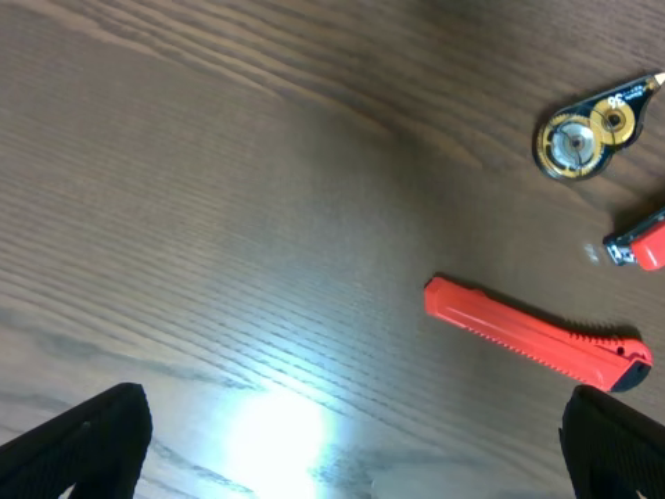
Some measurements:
Q: does the camera sit more than 0.1m from point 148,22
(A) No
(B) Yes
A: (B) Yes
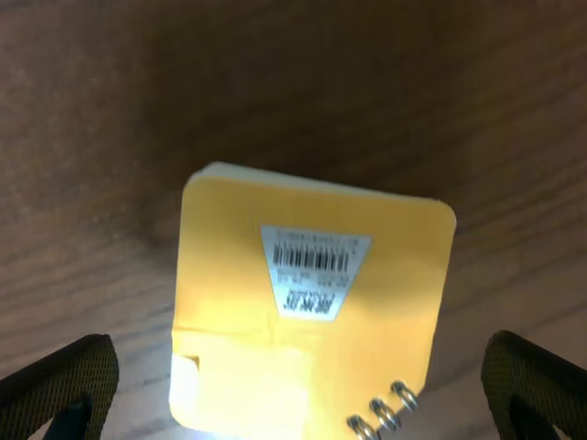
Q: does the camera sit more than 0.061m from point 232,245
(A) Yes
(B) No
A: (A) Yes
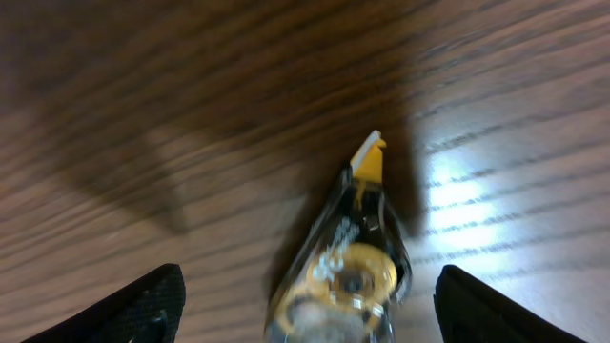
Q: does the camera sit more than 0.12m from point 187,71
(A) Yes
(B) No
A: (B) No
